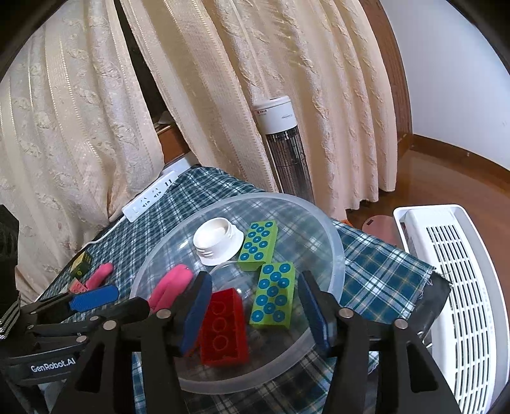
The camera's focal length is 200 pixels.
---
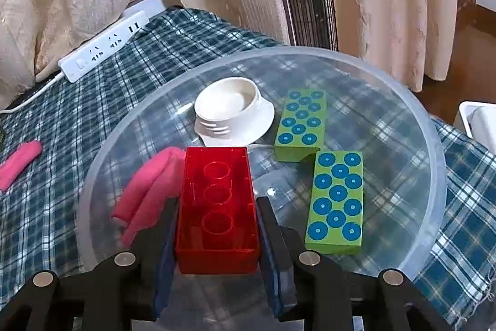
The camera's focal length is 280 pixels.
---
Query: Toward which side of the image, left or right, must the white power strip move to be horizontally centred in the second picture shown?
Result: right
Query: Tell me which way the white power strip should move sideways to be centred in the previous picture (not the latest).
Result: right
